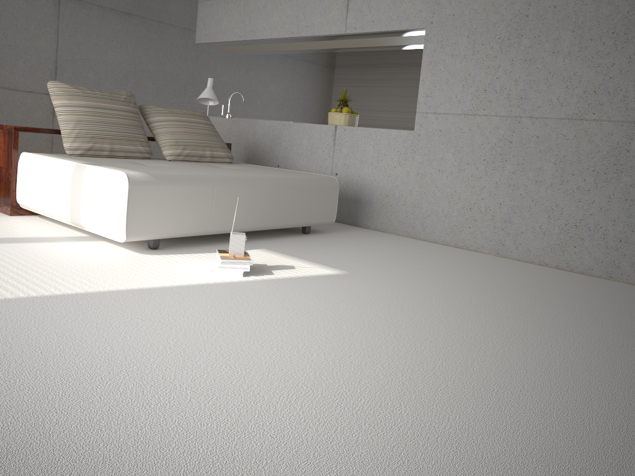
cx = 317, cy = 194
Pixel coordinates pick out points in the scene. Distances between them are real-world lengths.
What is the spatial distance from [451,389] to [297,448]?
698 mm

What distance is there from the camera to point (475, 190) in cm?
480

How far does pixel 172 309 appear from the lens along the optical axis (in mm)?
2489

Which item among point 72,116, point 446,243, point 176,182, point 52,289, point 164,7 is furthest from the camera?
point 164,7

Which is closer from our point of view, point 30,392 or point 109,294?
point 30,392

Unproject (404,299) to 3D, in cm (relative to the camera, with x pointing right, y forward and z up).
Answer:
(48, 304, -58)

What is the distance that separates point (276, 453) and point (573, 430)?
952 millimetres

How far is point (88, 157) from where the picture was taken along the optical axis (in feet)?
14.7

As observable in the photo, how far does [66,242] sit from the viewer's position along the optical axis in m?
3.64

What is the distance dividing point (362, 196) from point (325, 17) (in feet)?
6.45

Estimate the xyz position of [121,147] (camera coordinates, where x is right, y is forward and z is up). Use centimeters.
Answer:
(-167, 466, 40)

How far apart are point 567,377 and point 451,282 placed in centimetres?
143

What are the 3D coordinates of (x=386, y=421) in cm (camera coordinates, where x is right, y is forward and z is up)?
(21, 165, -69)

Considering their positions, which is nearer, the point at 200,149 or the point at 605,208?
the point at 605,208

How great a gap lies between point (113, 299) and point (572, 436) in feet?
6.42

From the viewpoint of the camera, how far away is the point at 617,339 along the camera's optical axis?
2.68 metres

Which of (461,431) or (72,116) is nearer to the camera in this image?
(461,431)

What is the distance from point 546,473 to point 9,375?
63.0 inches

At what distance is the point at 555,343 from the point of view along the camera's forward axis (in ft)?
8.29

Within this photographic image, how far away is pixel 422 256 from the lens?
170 inches

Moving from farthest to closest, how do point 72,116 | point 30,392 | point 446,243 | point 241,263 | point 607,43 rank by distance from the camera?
1. point 446,243
2. point 72,116
3. point 607,43
4. point 241,263
5. point 30,392

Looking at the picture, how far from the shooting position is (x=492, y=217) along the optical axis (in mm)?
4707

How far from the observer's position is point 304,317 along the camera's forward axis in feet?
8.38
